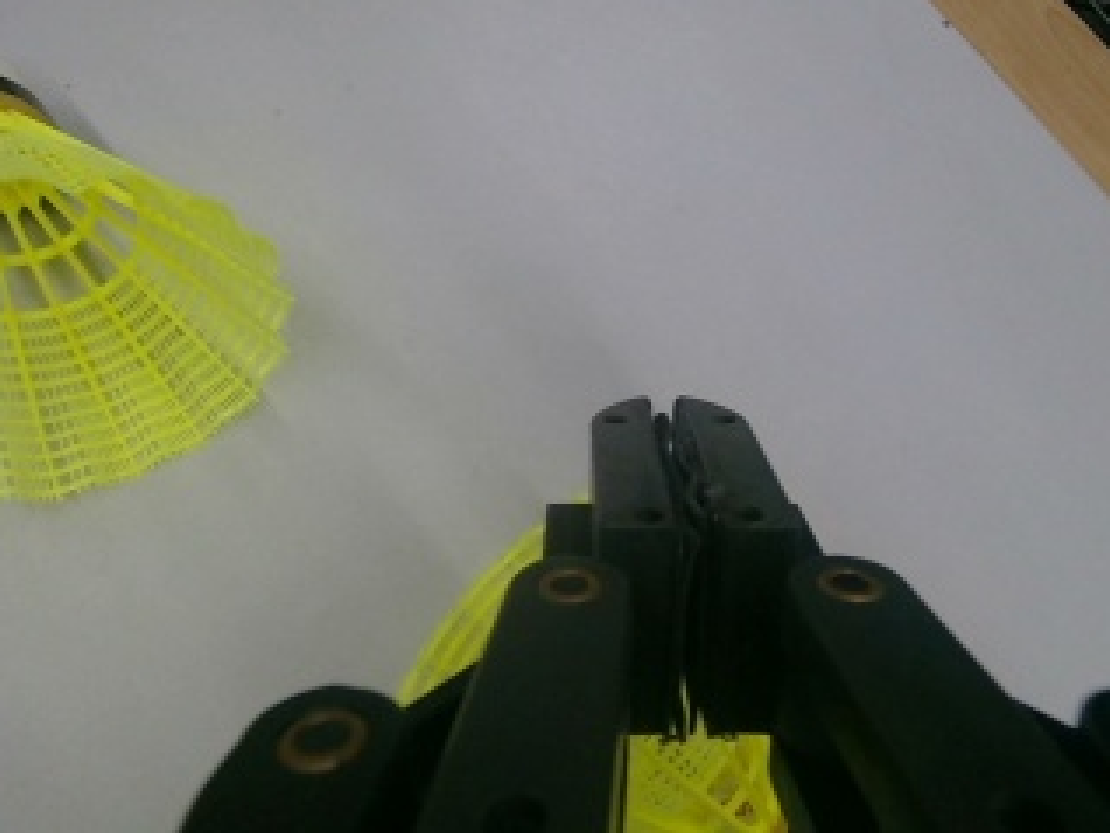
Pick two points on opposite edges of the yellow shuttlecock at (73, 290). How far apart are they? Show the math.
Real size ≈ 6.2 cm
Edges: (73, 141), (73, 491)
Size in the image = 491 - 141 = 350 px
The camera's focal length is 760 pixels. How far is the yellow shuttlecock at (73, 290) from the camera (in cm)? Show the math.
Depth = focal length * real size / size in the image = 760 * 6.2 / 350 = 13.5 cm
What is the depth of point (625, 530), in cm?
8.0
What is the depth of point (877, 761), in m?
0.05
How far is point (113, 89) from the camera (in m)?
0.17
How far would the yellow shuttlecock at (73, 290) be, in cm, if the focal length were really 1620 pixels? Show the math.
Depth = focal length * real size / size in the image = 1620 * 6.2 / 350 = 28.7 cm
